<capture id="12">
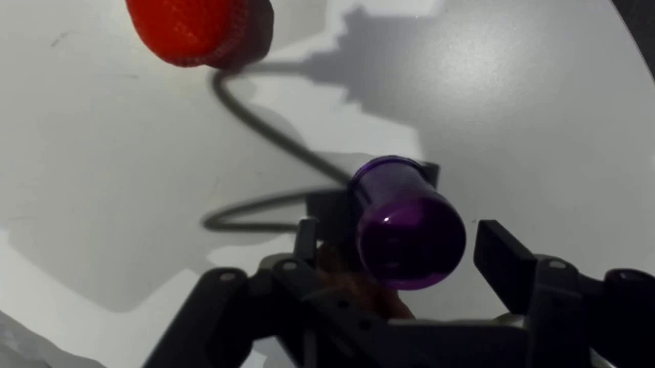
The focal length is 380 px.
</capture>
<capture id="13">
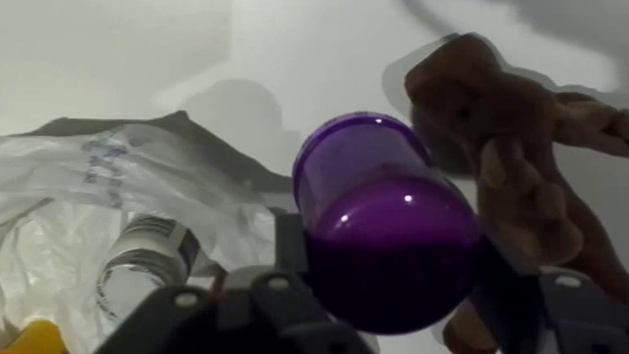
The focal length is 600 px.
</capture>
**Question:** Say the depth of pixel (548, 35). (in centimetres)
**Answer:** 33.1 cm

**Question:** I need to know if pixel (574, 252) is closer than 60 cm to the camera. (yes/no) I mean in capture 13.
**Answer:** Yes

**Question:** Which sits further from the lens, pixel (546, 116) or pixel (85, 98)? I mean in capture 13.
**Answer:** Pixel (85, 98)

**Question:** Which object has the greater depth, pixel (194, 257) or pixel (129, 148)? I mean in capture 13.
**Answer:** Pixel (194, 257)

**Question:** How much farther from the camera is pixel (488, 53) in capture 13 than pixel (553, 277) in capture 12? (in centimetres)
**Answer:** 20.5 cm

